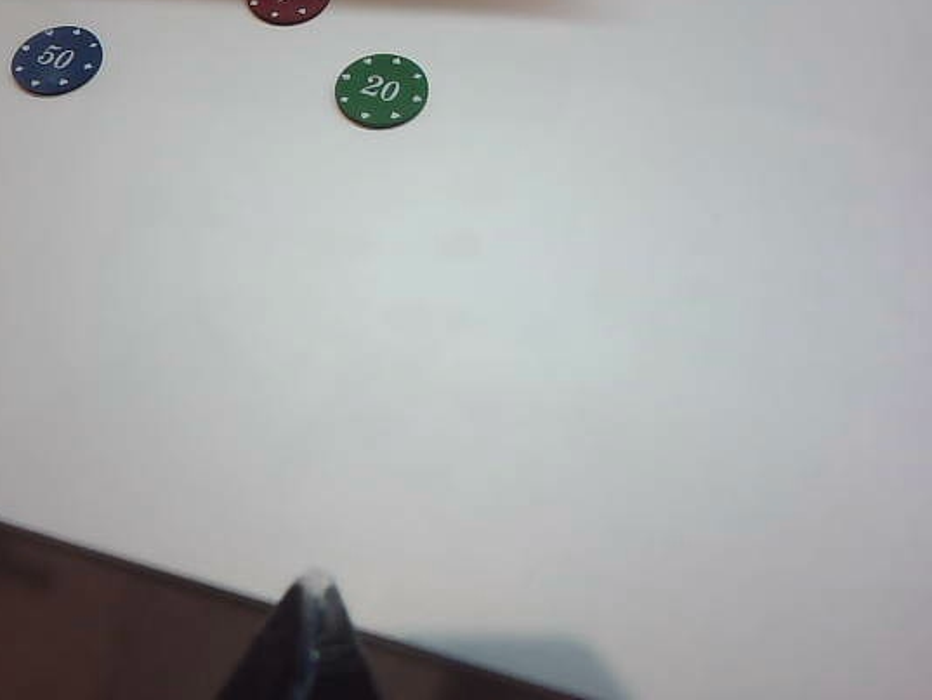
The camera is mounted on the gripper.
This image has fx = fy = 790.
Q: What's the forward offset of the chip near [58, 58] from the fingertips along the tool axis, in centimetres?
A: Something like 28 centimetres.
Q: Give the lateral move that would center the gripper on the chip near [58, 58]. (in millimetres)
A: Estimate: 139 millimetres left.
